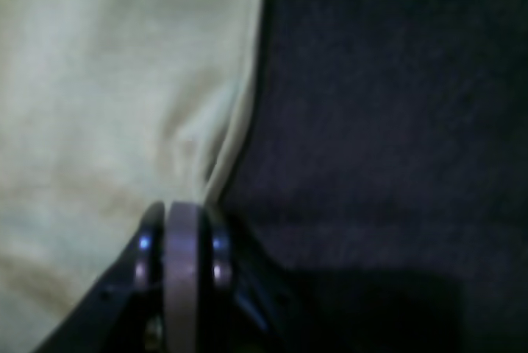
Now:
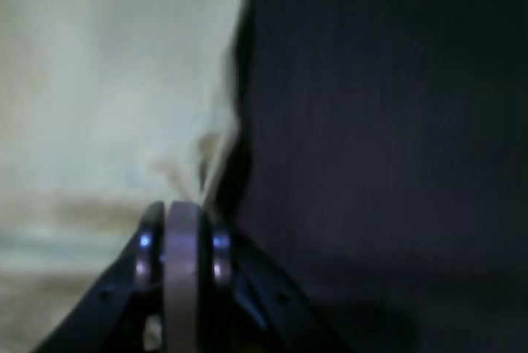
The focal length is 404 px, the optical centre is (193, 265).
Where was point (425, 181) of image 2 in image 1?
[500, 81]
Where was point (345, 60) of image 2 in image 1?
out of view
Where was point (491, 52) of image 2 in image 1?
out of view
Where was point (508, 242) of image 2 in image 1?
out of view
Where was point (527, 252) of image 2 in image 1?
out of view
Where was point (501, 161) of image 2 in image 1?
out of view
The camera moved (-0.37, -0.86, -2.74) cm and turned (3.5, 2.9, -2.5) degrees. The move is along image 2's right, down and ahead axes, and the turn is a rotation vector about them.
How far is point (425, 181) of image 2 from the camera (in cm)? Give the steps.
Same point in image 1: (500, 81)
Lens distortion: small
Without the rotation = (500, 81) rotated by (-3.5, -2.9, 2.5) degrees = (469, 128)
Parallax in y = 128 - 181 = -53 px
Pixels from centre = 128 - 265 = -137 px
Depth = (focal length * move down - pixels from centre * move ahead) / parallax = (404 * (-0.86) - (-137) * (-2.74)) / (-53) = (-347.44 - 375.38) / (-53) = -722.82 / (-53) = 13.6 cm
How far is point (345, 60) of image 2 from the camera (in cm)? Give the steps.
Same point in image 1: out of view, so can't triangulate
Depth by eye ~ 13.9 cm
